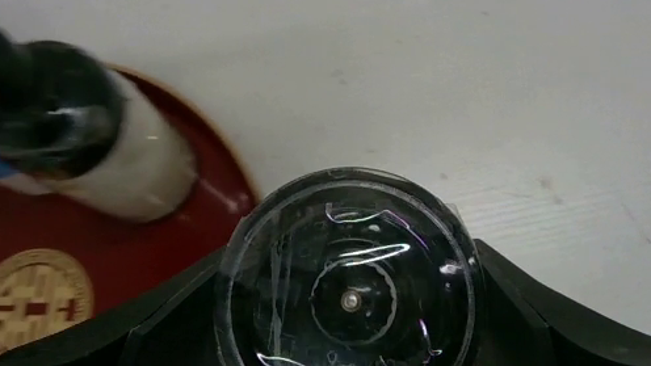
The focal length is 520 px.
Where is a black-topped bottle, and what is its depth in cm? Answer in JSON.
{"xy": [58, 116], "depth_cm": 20.6}
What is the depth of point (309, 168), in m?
0.319
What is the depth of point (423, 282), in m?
0.117
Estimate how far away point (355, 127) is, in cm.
32.6
